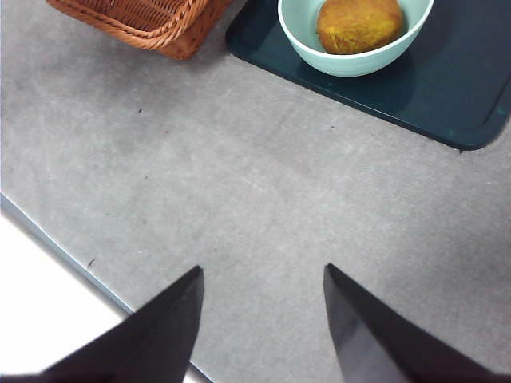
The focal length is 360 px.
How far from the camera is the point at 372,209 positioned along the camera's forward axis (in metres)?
0.287

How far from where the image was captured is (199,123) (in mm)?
351

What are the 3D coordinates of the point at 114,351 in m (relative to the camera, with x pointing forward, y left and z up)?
(0.073, 0.030, -0.033)

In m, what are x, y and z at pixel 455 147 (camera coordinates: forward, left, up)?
(0.287, -0.153, 0.034)

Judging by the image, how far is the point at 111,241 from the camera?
33.0 centimetres

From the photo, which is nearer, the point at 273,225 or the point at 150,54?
the point at 273,225

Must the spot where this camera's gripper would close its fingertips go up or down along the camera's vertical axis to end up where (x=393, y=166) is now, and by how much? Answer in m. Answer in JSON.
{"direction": "up", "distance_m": 0.049}

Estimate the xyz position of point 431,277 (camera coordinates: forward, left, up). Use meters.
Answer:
(0.262, -0.123, -0.063)

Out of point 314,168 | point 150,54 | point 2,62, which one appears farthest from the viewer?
point 2,62

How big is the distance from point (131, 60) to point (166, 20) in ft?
0.190

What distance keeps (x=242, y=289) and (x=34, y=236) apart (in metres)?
0.220

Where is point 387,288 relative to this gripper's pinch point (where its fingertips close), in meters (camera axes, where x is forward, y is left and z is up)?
(0.143, -0.092, -0.043)

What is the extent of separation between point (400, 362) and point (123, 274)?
29.2 centimetres

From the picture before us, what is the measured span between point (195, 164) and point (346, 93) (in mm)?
151

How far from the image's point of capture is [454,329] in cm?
24.8

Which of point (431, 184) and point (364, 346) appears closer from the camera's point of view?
point (364, 346)

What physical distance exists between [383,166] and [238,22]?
0.700 ft

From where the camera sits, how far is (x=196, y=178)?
1.088 feet

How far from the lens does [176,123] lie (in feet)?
1.173

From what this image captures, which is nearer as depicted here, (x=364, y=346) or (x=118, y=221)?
(x=364, y=346)

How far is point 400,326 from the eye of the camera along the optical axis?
0.268 feet

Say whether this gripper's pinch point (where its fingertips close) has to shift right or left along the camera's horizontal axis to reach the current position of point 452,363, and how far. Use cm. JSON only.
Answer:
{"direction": "right", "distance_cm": 3.5}

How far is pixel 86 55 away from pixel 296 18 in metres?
0.252

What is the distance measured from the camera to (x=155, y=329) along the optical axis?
8.2cm

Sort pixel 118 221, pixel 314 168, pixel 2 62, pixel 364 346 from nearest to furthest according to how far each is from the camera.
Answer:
pixel 364 346, pixel 314 168, pixel 118 221, pixel 2 62

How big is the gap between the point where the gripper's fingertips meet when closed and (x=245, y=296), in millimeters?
174

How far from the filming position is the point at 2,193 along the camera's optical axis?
0.379 m
